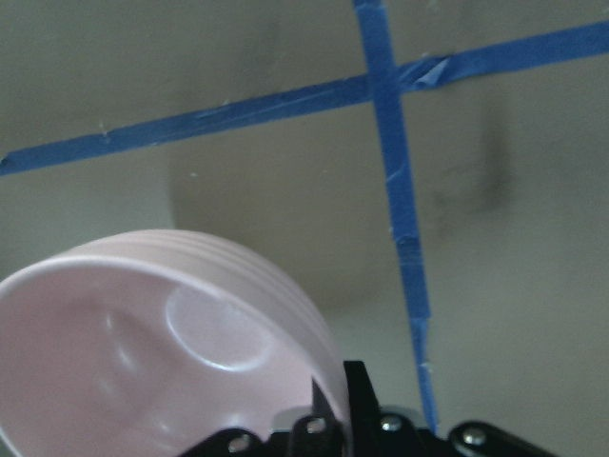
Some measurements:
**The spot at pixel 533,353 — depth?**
189 millimetres

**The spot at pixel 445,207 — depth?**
172 millimetres

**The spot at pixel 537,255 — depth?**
172 millimetres

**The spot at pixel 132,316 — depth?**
184 millimetres

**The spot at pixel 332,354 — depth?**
150 millimetres

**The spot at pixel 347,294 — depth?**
196 millimetres

